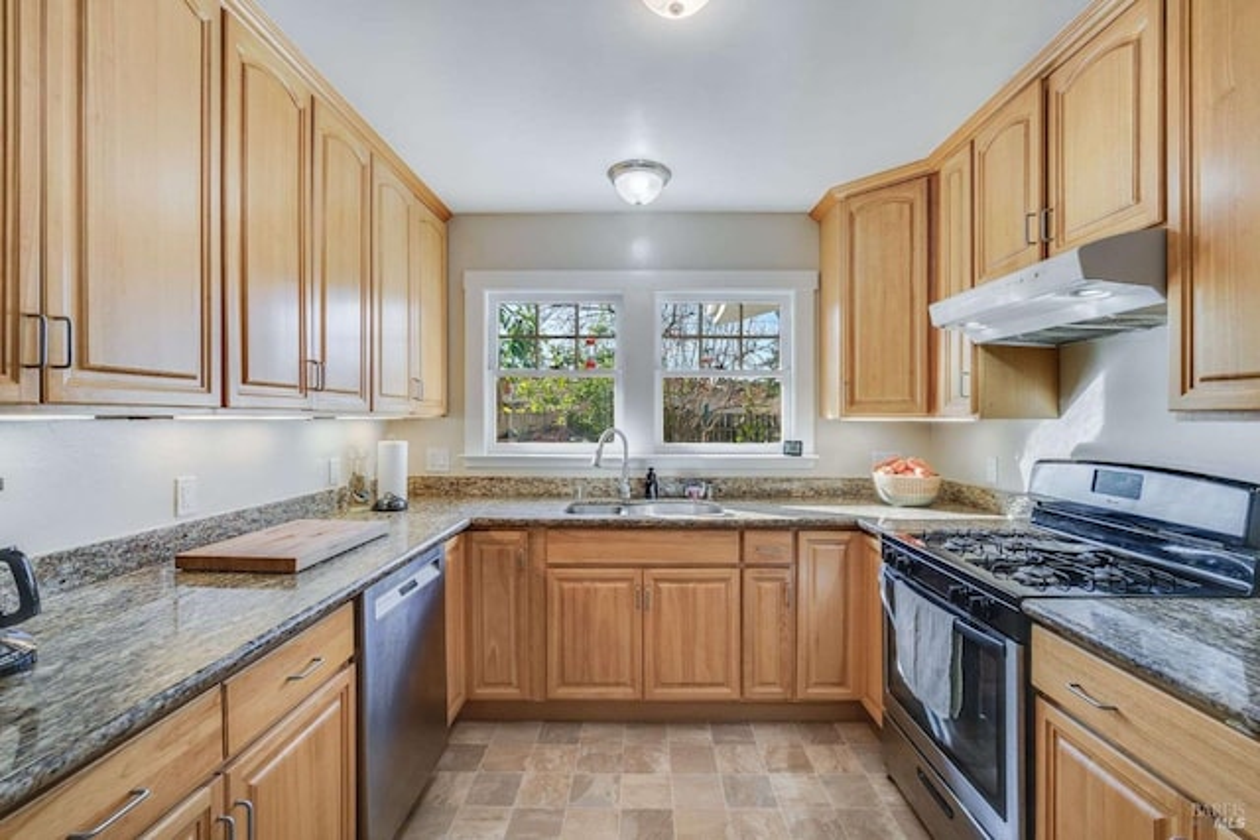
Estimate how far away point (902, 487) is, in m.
2.742
